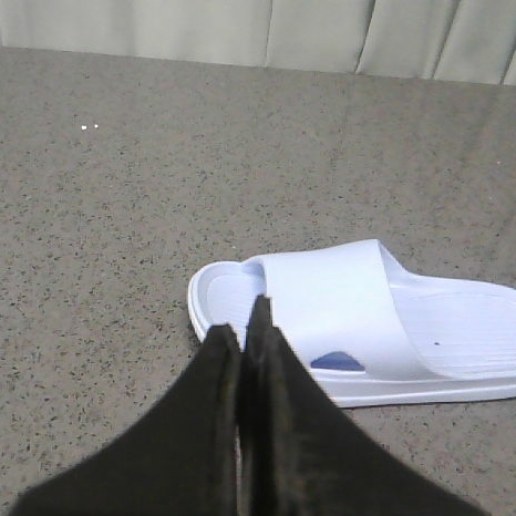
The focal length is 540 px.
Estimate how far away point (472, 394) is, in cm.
32.5
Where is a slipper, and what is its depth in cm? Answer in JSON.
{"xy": [385, 334], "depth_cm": 30.3}
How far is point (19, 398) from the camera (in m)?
0.306
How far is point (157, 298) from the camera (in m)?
0.373
